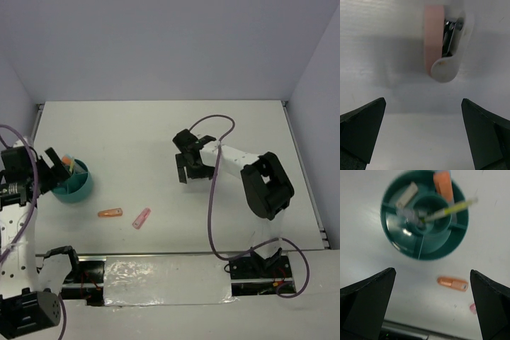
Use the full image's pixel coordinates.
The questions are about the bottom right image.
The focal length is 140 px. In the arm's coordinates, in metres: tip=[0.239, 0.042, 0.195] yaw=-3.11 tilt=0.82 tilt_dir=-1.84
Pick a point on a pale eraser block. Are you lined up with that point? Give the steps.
Pale eraser block: at (407, 194)
Where the gripper would land if lowered vertically: (417, 260)
Error right in the image ≈ -0.013 m
Error up in the image ≈ 0.115 m
Image right, in the arm's axes = (cos(yaw), sin(yaw)) = (cos(-3.11), sin(-3.11)) = (-1.000, -0.032)
Image up, in the arm's axes = (-sin(yaw), cos(yaw)) = (0.032, -1.000)
Move = error right × image right + error up × image up = -0.013 × (-1.000, -0.032) + 0.115 × (0.032, -1.000) = (0.017, -0.115) m
Goal = tip + move = (0.239, 0.042) + (0.017, -0.115) = (0.256, -0.073) m
Distance to move = √(0.017² + (-0.115)²) = 0.116 m
Lined up (within 0.02 m)? 0.116 ≥ 0.02, so no
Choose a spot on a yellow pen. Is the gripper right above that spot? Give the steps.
Yellow pen: at (448, 209)
Where the gripper would land if lowered vertically: (417, 260)
Error right in the image ≈ 0.042 m
Error up in the image ≈ 0.081 m
Image right, in the arm's axes = (cos(yaw), sin(yaw)) = (cos(-3.11), sin(-3.11)) = (-1.000, -0.032)
Image up, in the arm's axes = (-sin(yaw), cos(yaw)) = (0.032, -1.000)
Move = error right × image right + error up × image up = 0.042 × (-1.000, -0.032) + 0.081 × (0.032, -1.000) = (-0.039, -0.082) m
Goal = tip + move = (0.239, 0.042) + (-0.039, -0.082) = (0.200, -0.040) m
Distance to move = √((-0.039)² + (-0.082)²) = 0.091 m
Lined up (within 0.02 m)? 0.091 ≥ 0.02, so no
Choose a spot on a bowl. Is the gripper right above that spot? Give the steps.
Bowl: at (460, 235)
Where the gripper would land if lowered vertically: (417, 260)
Error right in the image ≈ 0.084 m
Error up in the image ≈ 0.044 m
Image right, in the arm's axes = (cos(yaw), sin(yaw)) = (cos(-3.11), sin(-3.11)) = (-1.000, -0.032)
Image up, in the arm's axes = (-sin(yaw), cos(yaw)) = (0.032, -1.000)
Move = error right × image right + error up × image up = 0.084 × (-1.000, -0.032) + 0.044 × (0.032, -1.000) = (-0.083, -0.047) m
Goal = tip + move = (0.239, 0.042) + (-0.083, -0.047) = (0.156, -0.005) m
Distance to move = √((-0.083)² + (-0.047)²) = 0.095 m
Lined up (within 0.02 m)? 0.095 ≥ 0.02, so no
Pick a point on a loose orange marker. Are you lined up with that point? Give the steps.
Loose orange marker: at (452, 283)
Where the gripper would land if lowered vertically: (417, 260)
Error right in the image ≈ 0.103 m
Error up in the image ≈ -0.076 m
Image right, in the arm's axes = (cos(yaw), sin(yaw)) = (cos(-3.11), sin(-3.11)) = (-1.000, -0.032)
Image up, in the arm's axes = (-sin(yaw), cos(yaw)) = (0.032, -1.000)
Move = error right × image right + error up × image up = 0.103 × (-1.000, -0.032) + (-0.076) × (0.032, -1.000) = (-0.105, 0.073) m
Goal = tip + move = (0.239, 0.042) + (-0.105, 0.073) = (0.134, 0.115) m
Distance to move = √((-0.105)² + 0.073²) = 0.128 m
Lined up (within 0.02 m)? 0.128 ≥ 0.02, so no
